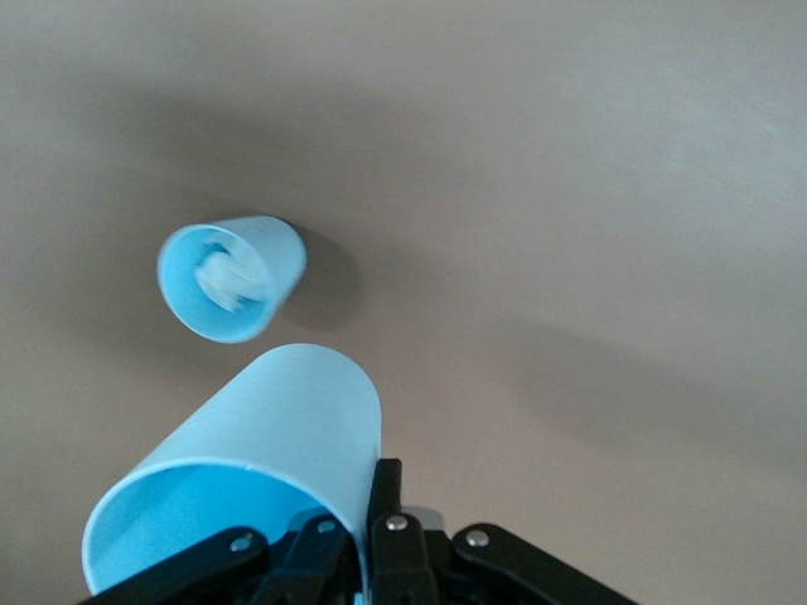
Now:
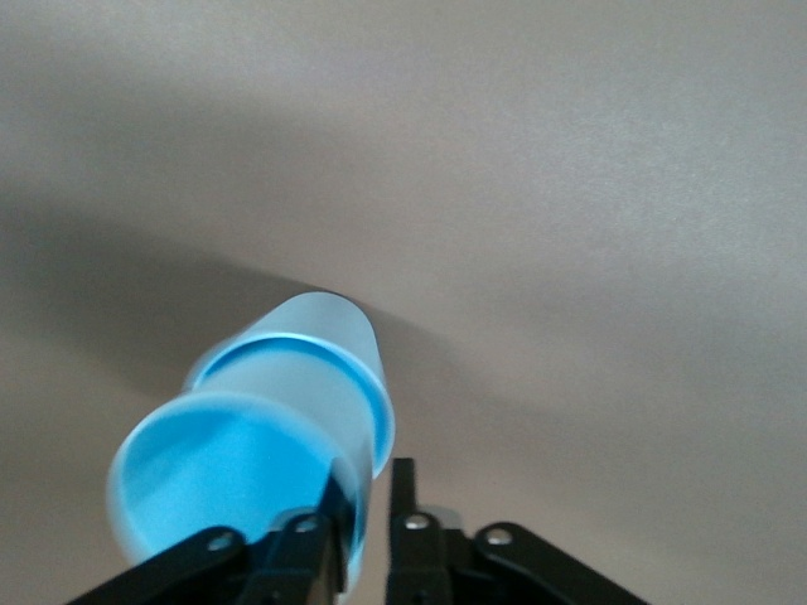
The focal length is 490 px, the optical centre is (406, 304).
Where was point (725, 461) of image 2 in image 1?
[567, 337]
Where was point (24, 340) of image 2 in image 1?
[90, 242]
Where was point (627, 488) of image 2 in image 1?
[493, 356]
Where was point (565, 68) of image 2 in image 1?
[410, 39]
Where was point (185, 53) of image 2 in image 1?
[169, 47]
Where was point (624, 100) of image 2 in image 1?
[454, 59]
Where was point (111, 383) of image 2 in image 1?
[142, 271]
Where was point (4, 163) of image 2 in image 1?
[72, 125]
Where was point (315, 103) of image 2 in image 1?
[250, 76]
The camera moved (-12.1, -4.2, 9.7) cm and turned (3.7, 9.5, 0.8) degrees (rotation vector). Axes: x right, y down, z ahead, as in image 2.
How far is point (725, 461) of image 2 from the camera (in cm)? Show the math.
Match in image 1: (567, 337)
Lens distortion: small
Without the rotation = (567, 337) rotated by (-3.7, -9.5, -0.8) degrees = (482, 365)
Parallax in x = 482 − 725 = -243 px
Pixels from centre = 482 − 406 = 76 px
Depth = (focal length × move right − pixels from centre × move ahead) ÷ parallax = (490 × (-12.1) − 76 × 9.7) ÷ (-243) = (-5929 − 737.2) ÷ (-243) = -6666.2 ÷ (-243) = 27.4 cm
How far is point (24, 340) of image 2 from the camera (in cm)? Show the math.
Match in image 1: (90, 242)
Lens distortion: small
Without the rotation = (90, 242) rotated by (-3.7, -9.5, -0.8) degrees = (-38, 273)
Parallax in y = 273 − 340 = -67 px
Pixels from centre = 273 − 304 = -31 px
Depth = (focal length × move down − pixels from centre × move ahead) ÷ parallax = (490 × (-4.2) − (-31) × 9.7) ÷ (-67) = (-2058 − (-300.7)) ÷ (-67) = -1757.3 ÷ (-67) = 26.2 cm
